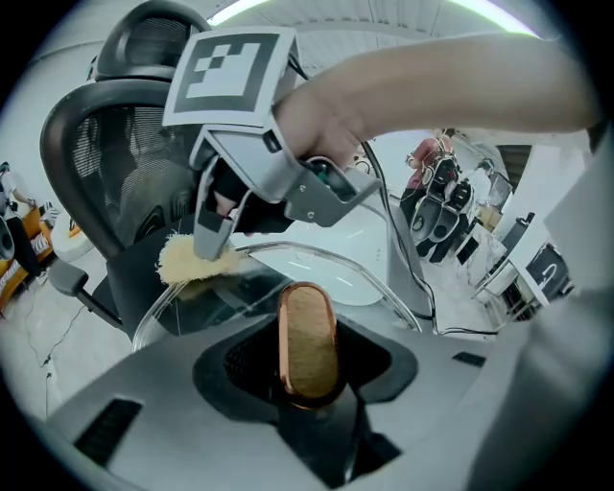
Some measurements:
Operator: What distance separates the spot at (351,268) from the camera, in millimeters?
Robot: 219 mm
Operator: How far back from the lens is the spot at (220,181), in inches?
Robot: 4.0 in
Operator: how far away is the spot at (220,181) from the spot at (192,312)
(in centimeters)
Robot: 13.7 cm
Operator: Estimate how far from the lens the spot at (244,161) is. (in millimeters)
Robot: 85 mm
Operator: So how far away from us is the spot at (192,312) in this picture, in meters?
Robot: 0.124 m
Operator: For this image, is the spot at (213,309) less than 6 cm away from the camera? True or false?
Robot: False
